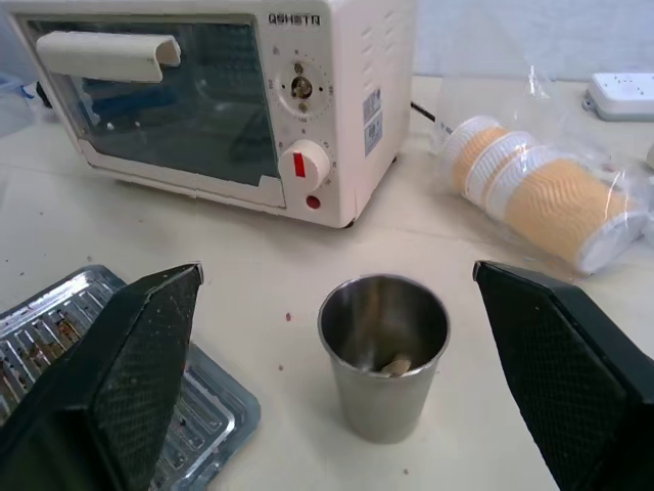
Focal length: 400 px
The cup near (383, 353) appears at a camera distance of 23.5 cm.
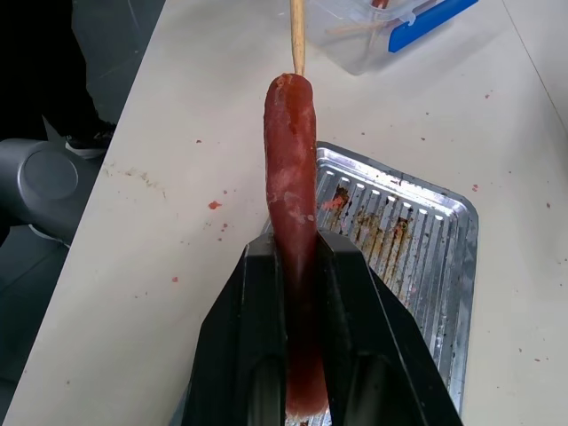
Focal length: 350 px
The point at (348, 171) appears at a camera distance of 26.4 cm.
